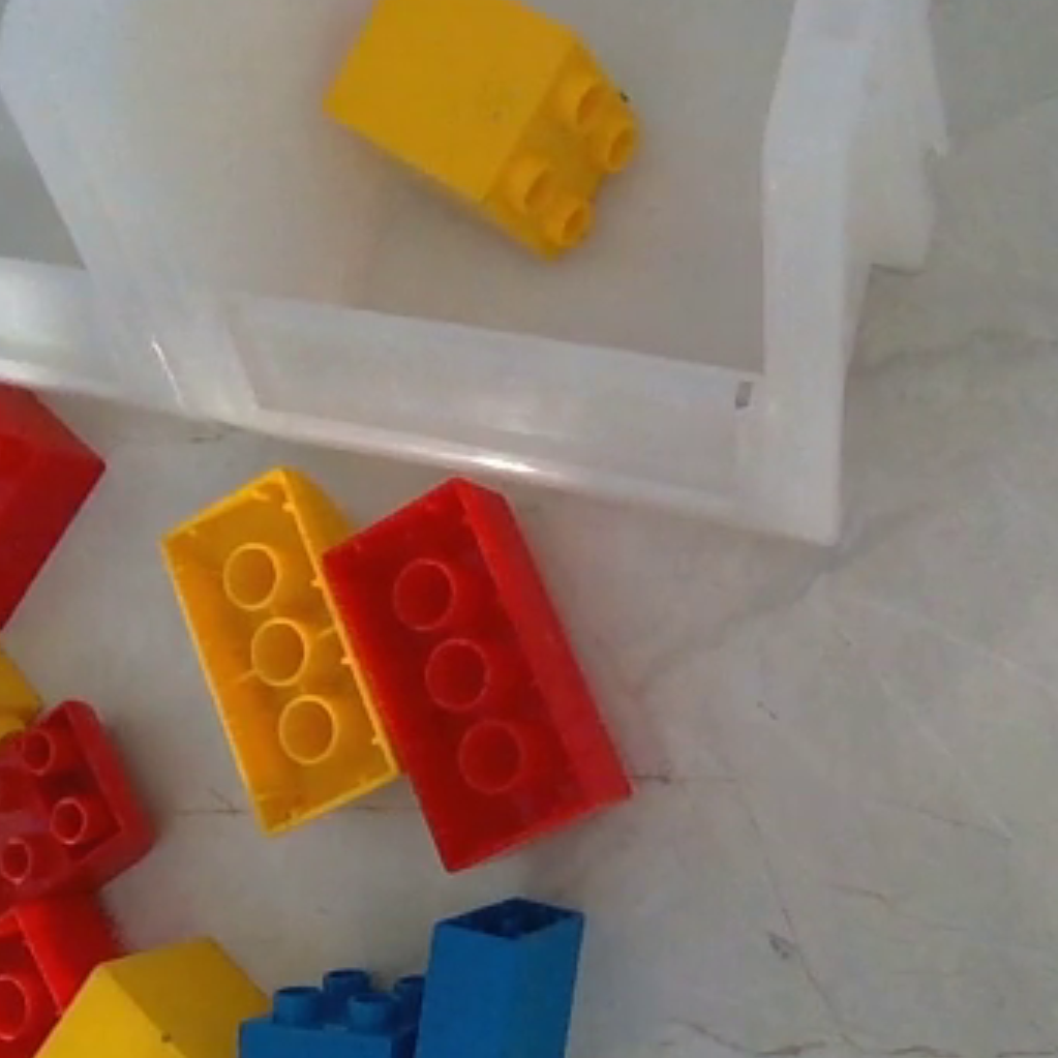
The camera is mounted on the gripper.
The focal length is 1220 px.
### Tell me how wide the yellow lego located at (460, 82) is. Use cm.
Best guess: 3.2 centimeters.

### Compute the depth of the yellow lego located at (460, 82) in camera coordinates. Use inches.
I'd estimate 8.1 inches.

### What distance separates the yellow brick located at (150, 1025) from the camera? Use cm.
Looks like 22.5 centimeters.

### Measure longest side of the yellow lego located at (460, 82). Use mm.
47 millimeters, roughly.

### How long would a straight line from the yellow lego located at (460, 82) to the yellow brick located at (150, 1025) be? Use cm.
My estimate is 17.7 centimeters.

